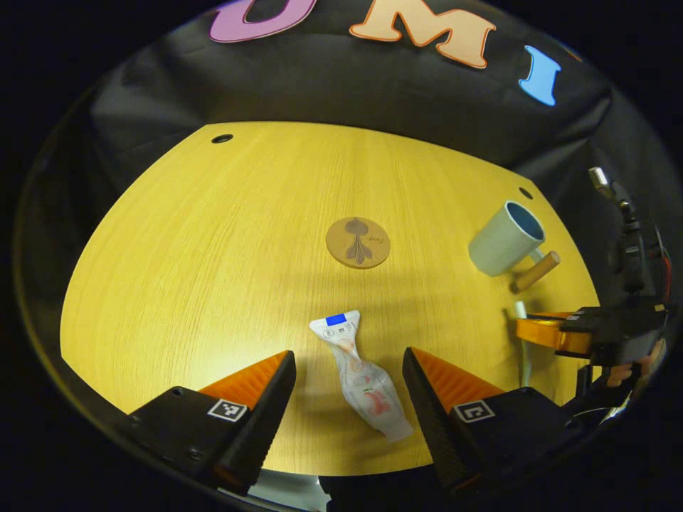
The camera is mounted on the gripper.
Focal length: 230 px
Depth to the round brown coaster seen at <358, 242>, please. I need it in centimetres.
approximately 30.7 cm

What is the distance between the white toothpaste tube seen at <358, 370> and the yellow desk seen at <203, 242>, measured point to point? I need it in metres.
approximately 0.257 m

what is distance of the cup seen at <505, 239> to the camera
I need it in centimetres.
approximately 24.1 cm

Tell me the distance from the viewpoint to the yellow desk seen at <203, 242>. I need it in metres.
approximately 0.265 m

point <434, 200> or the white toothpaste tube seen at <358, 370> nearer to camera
the white toothpaste tube seen at <358, 370>

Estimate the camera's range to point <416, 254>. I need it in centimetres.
approximately 31.4 cm

